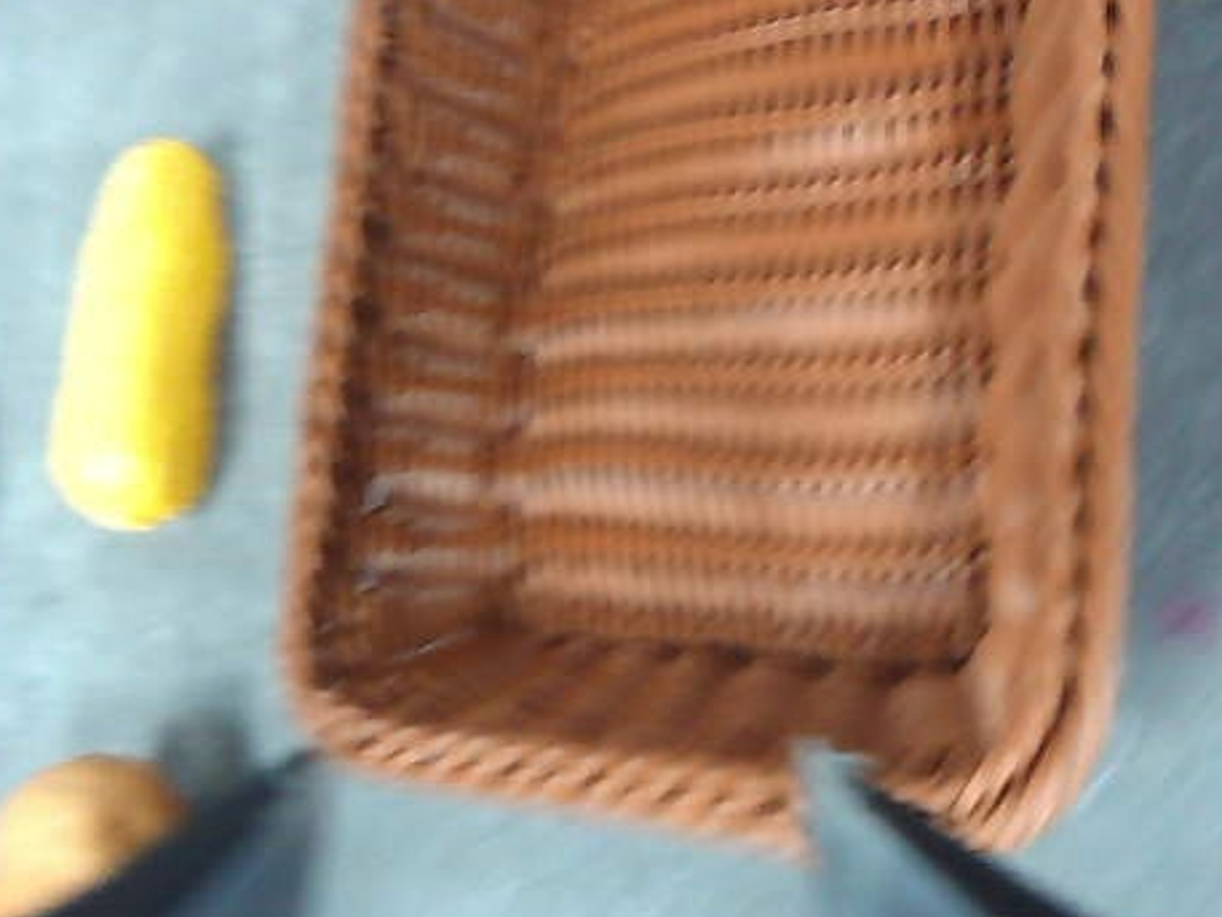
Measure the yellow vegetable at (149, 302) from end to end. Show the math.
True span ≈ 13.3 cm
Endpoints: (121, 529), (170, 139)
Span in pixels = √((170 − 121)² + (529 − 139)²) = 393 px
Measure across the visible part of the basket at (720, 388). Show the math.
True span ≈ 18.1 cm
Endpoints: (316, 346), (1131, 384)
Span in pixels = √((1131 − 316)² + (384 − 346)²) = 816 px
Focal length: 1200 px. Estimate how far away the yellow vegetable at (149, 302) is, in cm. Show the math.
Distance from the camera = focal length × true span / span in pixels = 1200 × 13.3 / 393 = 40.6 cm
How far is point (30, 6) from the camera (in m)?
0.493
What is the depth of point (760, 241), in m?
0.308
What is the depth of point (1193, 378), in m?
0.262
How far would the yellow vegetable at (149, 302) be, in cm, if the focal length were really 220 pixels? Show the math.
Distance from the camera = focal length × true span / span in pixels = 220 × 13.3 / 393 = 7.4 cm
